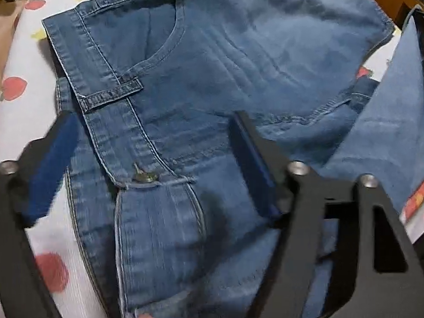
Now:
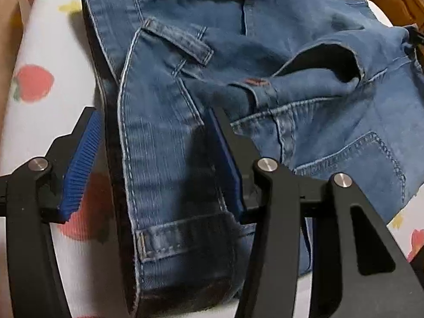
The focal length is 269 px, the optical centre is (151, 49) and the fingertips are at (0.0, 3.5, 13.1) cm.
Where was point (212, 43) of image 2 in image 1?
[146, 41]
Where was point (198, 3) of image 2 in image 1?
[133, 11]
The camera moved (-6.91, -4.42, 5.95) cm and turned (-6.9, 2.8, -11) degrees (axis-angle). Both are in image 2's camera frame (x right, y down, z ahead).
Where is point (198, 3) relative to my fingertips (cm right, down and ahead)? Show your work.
Same point in image 1: (133, 11)
Lens distortion: small
Without the rotation = (133, 11) rotated by (6.9, -2.8, 11) degrees = (130, -27)
Parallax in x = 130 - 198 = -68 px
Pixels from centre = 130 - 151 = -21 px
Depth = (focal length × move right - pixels from centre × move ahead) / parallax = (269 × (-6.91) - (-21) × 5.95) / (-68) = (-1858.79 - (-124.95)) / (-68) = -1733.84 / (-68) = 25.5 cm
Right of the camera = (x - centre x) × depth / focal length = (198 - 151) × 25.5 / 269 = 4.5 cm
Down from the camera = (y - centre y) × depth / focal length = (3 - 49) × 25.5 / 269 = -4.4 cm
From the fingertips = (right, down, depth) - fingertips = (4.5, -4.4, 25.5) - (0.0, 3.5, 13.1) = (4.5, -7.9, 12.4) cm
Would closing now pinch that exact spot? no
